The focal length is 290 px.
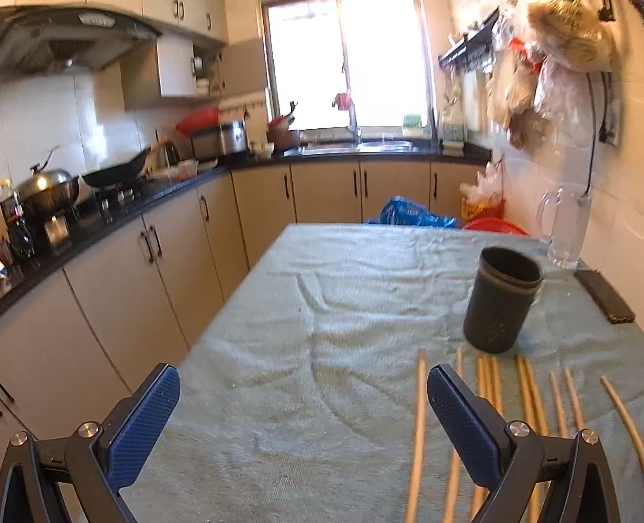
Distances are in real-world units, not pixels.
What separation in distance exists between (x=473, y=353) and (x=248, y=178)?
1532mm

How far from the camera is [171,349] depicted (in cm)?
109.1

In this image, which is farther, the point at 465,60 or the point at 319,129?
the point at 319,129

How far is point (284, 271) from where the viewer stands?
0.49m

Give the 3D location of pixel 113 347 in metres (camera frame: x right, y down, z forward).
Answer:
(-0.697, 0.279, 0.767)

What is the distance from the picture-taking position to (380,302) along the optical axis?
398mm

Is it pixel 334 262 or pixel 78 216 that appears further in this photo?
pixel 78 216

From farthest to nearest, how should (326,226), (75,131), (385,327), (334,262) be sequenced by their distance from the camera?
(75,131) > (326,226) > (334,262) > (385,327)

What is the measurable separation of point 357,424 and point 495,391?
5.82 inches

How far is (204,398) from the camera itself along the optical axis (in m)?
0.26

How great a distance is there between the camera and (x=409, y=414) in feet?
0.77

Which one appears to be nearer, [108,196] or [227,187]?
[108,196]

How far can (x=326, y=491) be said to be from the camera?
0.567 feet

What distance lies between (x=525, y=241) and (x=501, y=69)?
2.745 feet

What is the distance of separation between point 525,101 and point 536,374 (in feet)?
3.10

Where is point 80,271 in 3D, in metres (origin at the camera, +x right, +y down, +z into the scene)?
(-0.713, 0.014, 0.646)

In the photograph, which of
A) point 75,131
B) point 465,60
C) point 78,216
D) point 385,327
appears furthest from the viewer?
point 465,60

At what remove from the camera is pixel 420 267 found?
1.581 feet

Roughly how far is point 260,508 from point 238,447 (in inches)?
2.46

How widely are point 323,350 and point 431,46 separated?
6.919 feet

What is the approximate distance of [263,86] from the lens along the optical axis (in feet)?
5.93

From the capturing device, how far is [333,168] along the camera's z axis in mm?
1488

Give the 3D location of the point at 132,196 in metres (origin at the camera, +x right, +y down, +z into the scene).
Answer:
(-0.810, -0.297, 1.052)
